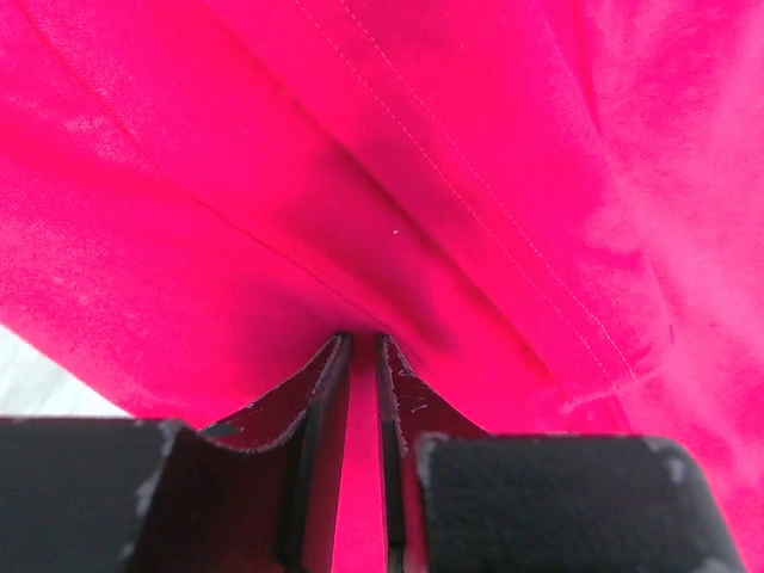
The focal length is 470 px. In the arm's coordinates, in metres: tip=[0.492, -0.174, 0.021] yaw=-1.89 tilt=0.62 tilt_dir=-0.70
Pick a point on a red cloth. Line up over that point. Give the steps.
Red cloth: pixel (513, 185)
Spot straight below the gripper: (360, 342)
Offset right in the picture ≈ 0.043 m
Offset up in the picture ≈ 0.050 m
Picture right, in the arm's axes = (cos(yaw), sin(yaw)) = (cos(-1.89), sin(-1.89)) = (-0.314, -0.949)
Picture up, in the arm's axes = (-sin(yaw), cos(yaw)) = (0.949, -0.314)
Move = offset right × picture right + offset up × picture up = 0.043 × (-0.314, -0.949) + 0.050 × (0.949, -0.314) = (0.034, -0.057) m
New position = tip + move = (0.492, -0.174) + (0.034, -0.057) = (0.526, -0.231) m
Distance to move = √(0.034² + (-0.057)²) = 0.066 m
Already lined up (within 0.02 m)? 0.066 ≥ 0.02, so no
